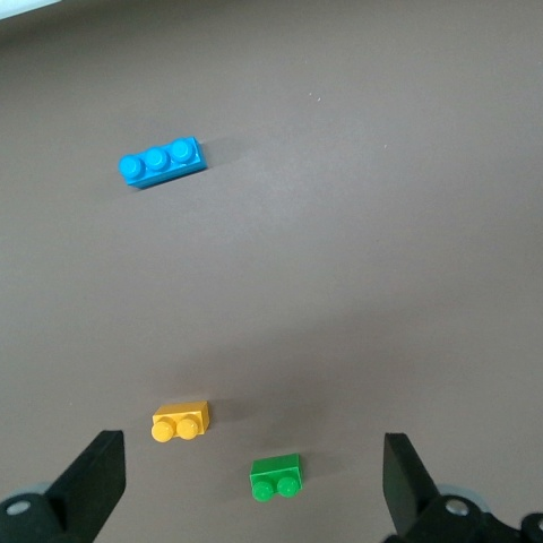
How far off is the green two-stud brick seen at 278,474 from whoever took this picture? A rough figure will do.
55 cm

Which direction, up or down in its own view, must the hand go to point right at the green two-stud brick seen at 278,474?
down

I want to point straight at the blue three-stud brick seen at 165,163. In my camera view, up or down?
up

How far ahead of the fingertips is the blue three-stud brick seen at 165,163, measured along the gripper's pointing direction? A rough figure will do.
37 cm

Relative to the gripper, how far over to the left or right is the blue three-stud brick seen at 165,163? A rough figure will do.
13 cm to the left

